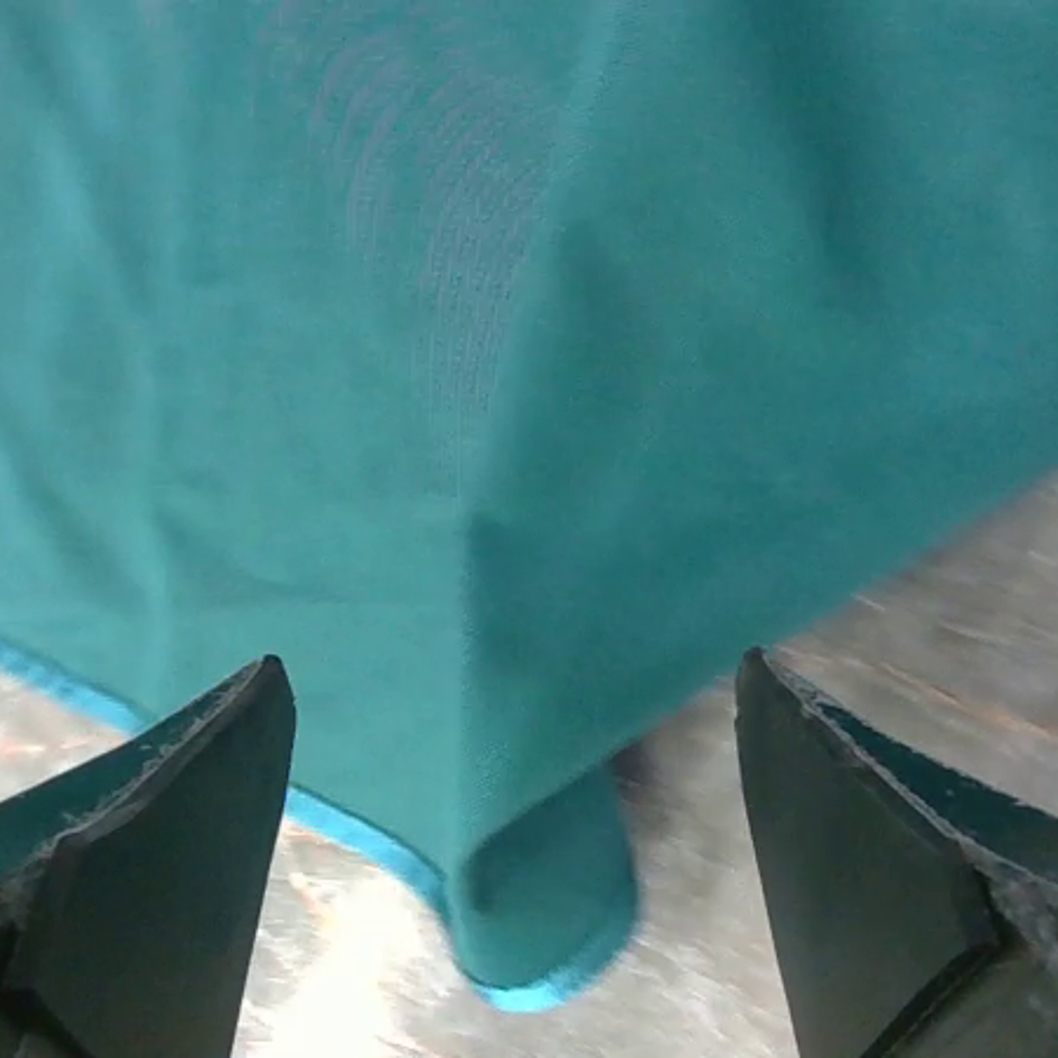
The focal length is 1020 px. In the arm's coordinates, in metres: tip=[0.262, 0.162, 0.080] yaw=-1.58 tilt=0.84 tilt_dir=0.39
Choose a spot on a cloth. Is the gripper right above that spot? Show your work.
Cloth: at (435, 346)
Where the gripper would land: (651, 603)
Offset right in the picture ≈ -0.052 m
Offset up in the picture ≈ 0.056 m
Picture right, in the arm's axes = (cos(yaw), sin(yaw)) = (cos(-1.58), sin(-1.58)) = (-0.009, -1.000)
Picture up, in the arm's axes = (-sin(yaw), cos(yaw)) = (1.000, -0.009)
Move = offset right · picture right + offset up · picture up = -0.052 · (-0.009, -1.000) + 0.056 · (1.000, -0.009) = (0.056, 0.051) m
New position = tip + move = (0.262, 0.162) + (0.056, 0.051) = (0.318, 0.213) m
Distance to move = √(0.056² + 0.051²) = 0.076 m
Lined up (within 0.02 m)? 0.076 ≥ 0.02, so no
